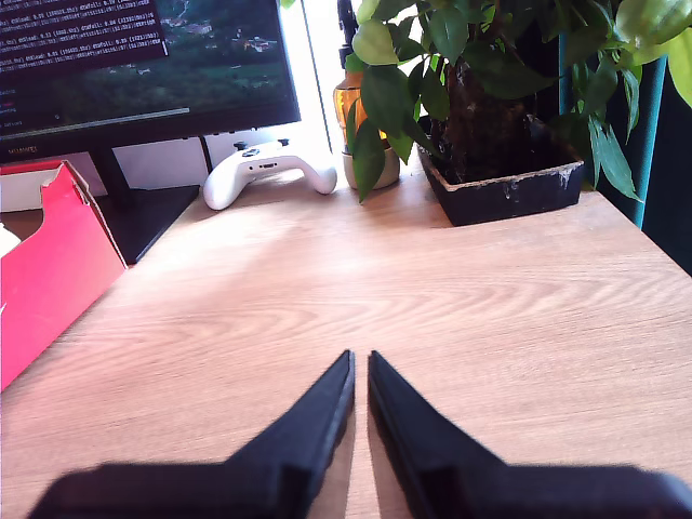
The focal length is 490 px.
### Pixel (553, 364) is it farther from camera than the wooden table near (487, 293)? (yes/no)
No

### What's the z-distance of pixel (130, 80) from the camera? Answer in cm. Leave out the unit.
43.2

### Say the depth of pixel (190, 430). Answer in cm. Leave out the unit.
29.6

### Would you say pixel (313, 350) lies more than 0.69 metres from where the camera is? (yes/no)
No

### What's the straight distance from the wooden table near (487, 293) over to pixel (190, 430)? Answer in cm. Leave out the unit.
21.8

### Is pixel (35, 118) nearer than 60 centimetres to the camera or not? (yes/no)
Yes

